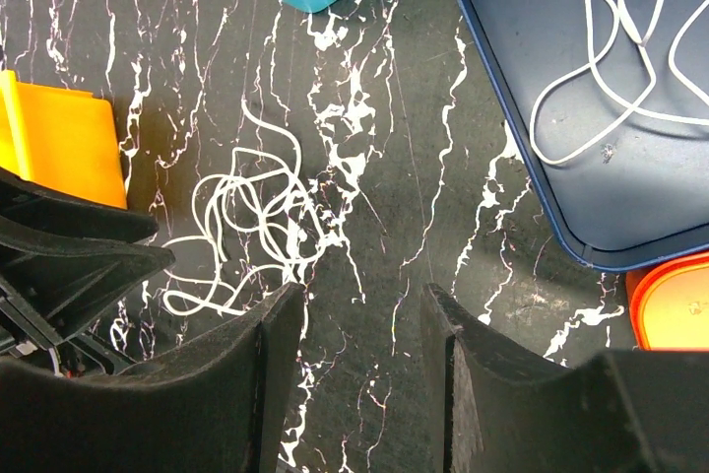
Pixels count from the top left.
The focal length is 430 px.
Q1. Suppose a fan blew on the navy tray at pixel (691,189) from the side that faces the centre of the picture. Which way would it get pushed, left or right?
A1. Right.

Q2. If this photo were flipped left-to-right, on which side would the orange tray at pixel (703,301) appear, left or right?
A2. Left.

